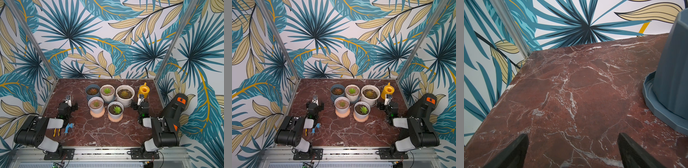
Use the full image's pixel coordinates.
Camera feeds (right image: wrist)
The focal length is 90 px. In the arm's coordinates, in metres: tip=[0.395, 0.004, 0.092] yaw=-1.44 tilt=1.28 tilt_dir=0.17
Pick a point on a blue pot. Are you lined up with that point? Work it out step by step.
Blue pot: at (682, 73)
Going straight down, the gripper lands at: (580, 155)
Offset right in the picture ≈ 0.139 m
Offset up in the picture ≈ 0.058 m
Picture right, in the arm's axes = (cos(yaw), sin(yaw)) = (cos(-1.44), sin(-1.44)) = (0.130, -0.991)
Picture up, in the arm's axes = (-sin(yaw), cos(yaw)) = (0.991, 0.130)
Move = offset right × picture right + offset up × picture up = 0.139 × (0.130, -0.991) + 0.058 × (0.991, 0.130) = (0.076, -0.130) m
Goal = tip + move = (0.395, 0.004) + (0.076, -0.130) = (0.471, -0.126) m
Distance to move = √(0.076² + (-0.130)²) = 0.151 m
Lined up (within 0.02 m)? 0.151 ≥ 0.02, so no
